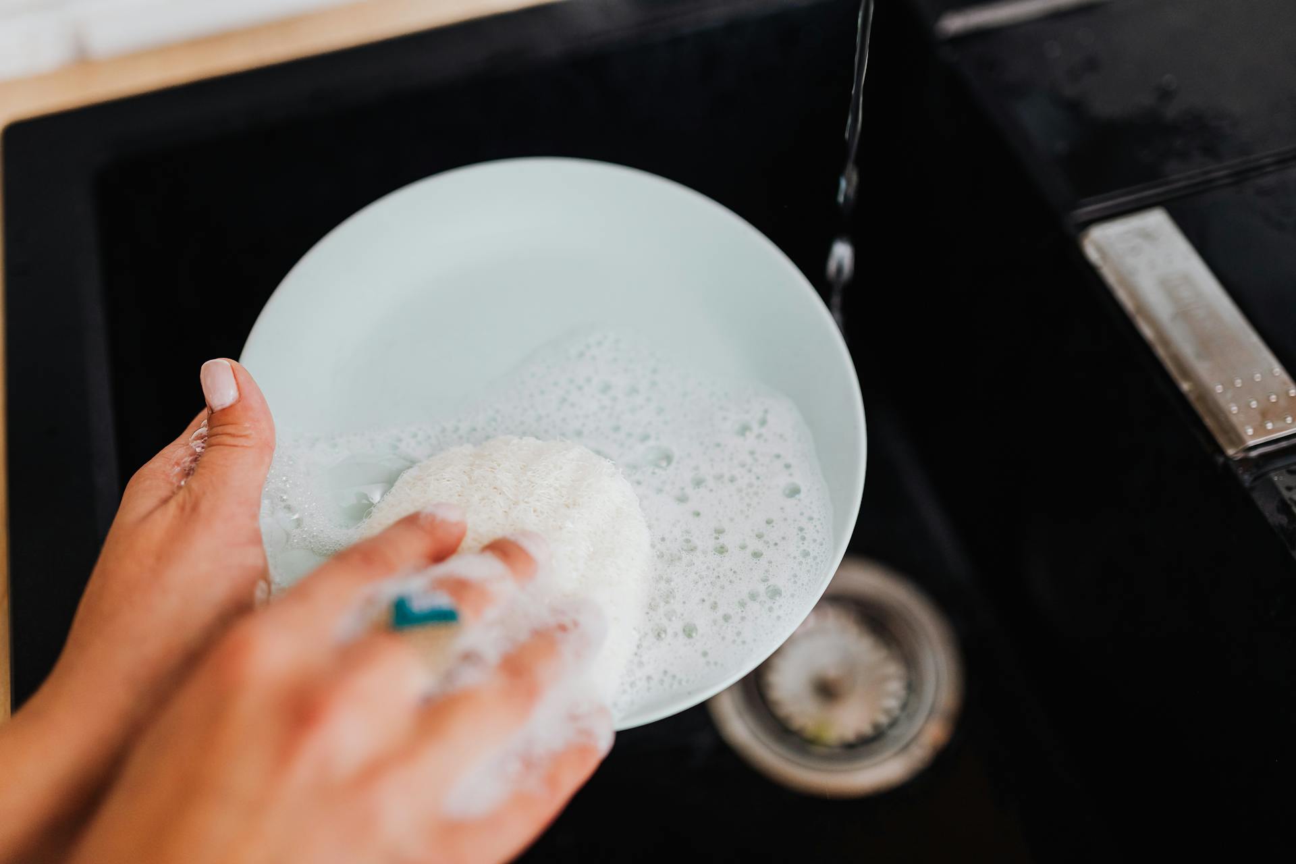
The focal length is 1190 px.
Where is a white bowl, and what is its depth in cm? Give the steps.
Location: (543, 287)
Edges: (289, 272), (849, 355)
Span in the image = √((849 − 289)² + (355 − 272)²) = 566 px
Real span ≈ 19.1 cm
Depth = focal length × real span / span in the image = 1190 × 19.1 / 566 = 40.2 cm
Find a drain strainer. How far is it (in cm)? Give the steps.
Location: (850, 690)
Edges: (757, 768), (943, 615)
Span in the image = √((943 − 757)² + (768 − 615)²) = 241 px
Real span ≈ 10.5 cm
Depth = focal length × real span / span in the image = 1190 × 10.5 / 241 = 51.8 cm
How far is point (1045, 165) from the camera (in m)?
0.420
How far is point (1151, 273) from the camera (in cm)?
39.0
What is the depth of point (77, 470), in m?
0.388
